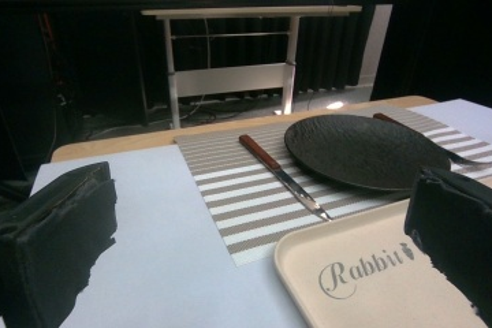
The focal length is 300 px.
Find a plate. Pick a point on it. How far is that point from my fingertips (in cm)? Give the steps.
Where the fingertips would meet: at (257, 184), depth: about 11.4 cm
Plate: at (365, 149), depth: about 41.9 cm
Forward = object depth - fingertip depth = 41.9 - 11.4 = 30.5 cm
Right of the fingertips: about 17.9 cm
Down from the fingertips: about -2.9 cm
Total distance = sqrt(forward^2 + right^2 + down^2) = sqrt(30.5^2 + 17.9^2 + (-2.9)^2) = 35.5 cm
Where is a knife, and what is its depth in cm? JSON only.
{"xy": [280, 175], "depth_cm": 37.1}
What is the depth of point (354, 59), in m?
2.611
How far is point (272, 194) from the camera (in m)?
0.345
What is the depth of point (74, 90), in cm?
179.9
